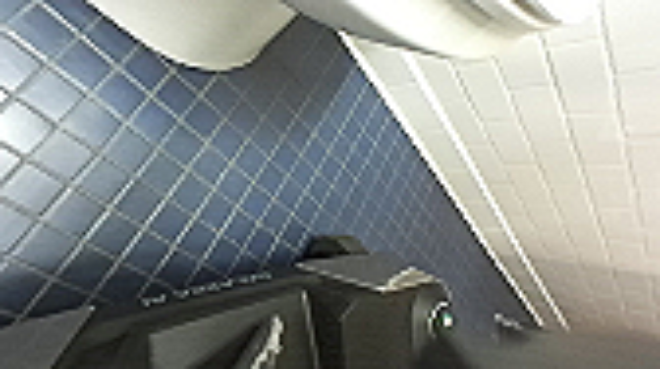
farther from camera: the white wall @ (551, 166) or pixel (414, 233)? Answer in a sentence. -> Pixel (414, 233), it's more distant.
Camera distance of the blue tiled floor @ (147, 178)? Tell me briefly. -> 501 mm, roughly.
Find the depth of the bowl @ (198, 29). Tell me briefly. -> About 445 mm from the camera.
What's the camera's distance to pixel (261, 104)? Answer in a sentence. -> The camera is 623 mm from pixel (261, 104).
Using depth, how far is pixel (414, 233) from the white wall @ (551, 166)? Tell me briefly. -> Around 358 mm, point to point.
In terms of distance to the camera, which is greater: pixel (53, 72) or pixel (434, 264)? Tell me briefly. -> Pixel (434, 264).
